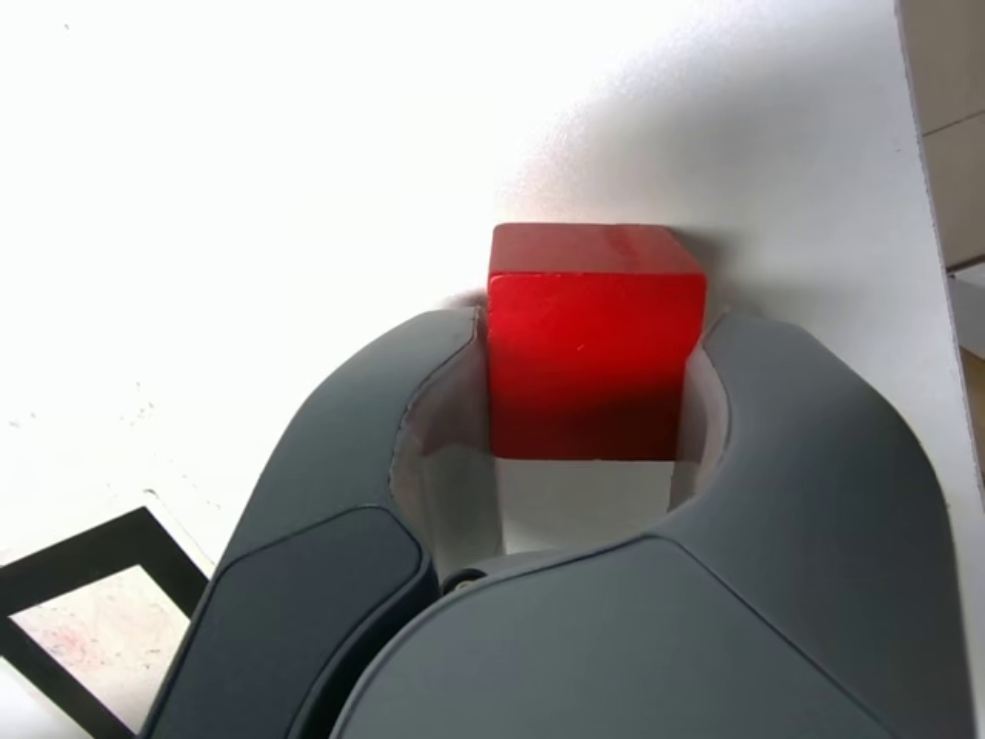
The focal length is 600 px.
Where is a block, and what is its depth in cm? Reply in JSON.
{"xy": [596, 307], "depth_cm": 10.7}
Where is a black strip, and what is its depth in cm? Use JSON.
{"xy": [59, 685], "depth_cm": 22.8}
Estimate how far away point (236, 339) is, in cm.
16.2
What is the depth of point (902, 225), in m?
0.140
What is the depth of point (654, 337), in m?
0.108
